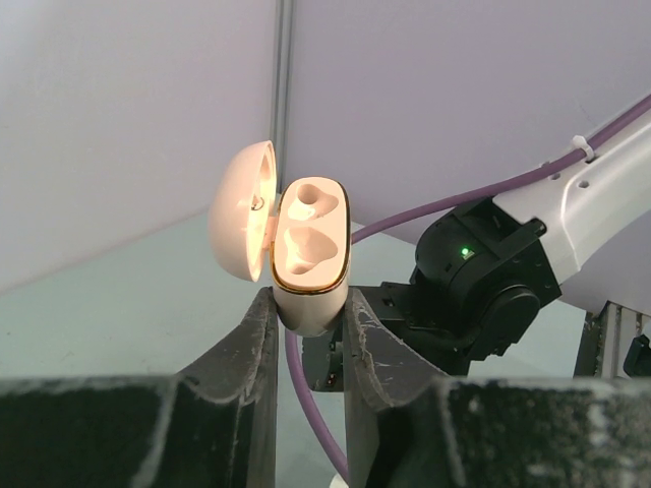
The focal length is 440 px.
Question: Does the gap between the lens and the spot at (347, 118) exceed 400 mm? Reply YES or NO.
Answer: YES

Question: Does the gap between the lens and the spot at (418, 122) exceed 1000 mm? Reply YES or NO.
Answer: NO

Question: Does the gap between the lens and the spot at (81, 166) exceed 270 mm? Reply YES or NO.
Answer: YES

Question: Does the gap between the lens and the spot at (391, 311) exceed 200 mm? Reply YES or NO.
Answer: YES

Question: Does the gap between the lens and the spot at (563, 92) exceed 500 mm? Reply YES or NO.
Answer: YES

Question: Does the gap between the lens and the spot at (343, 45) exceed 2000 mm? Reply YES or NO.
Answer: NO

